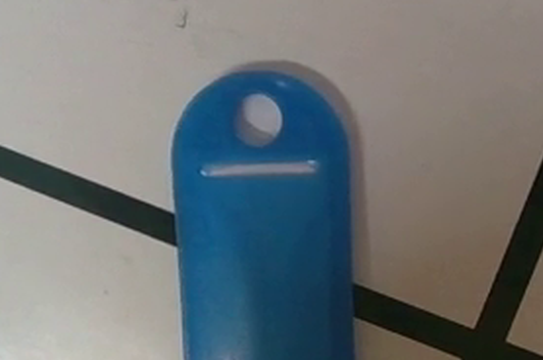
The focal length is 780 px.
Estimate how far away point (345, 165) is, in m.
0.093
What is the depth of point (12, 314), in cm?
10.4
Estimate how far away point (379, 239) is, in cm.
9.4
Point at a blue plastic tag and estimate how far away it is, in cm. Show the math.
Position in the image: (261, 200)
Endpoints: (179, 264), (349, 260)
Size in the image = √((349 − 179)² + (264 − 260)²) = 170 px
Physical size ≈ 2.1 cm
Depth = focal length × physical size ÷ size in the image = 780 × 2.1 ÷ 170 = 9.6 cm
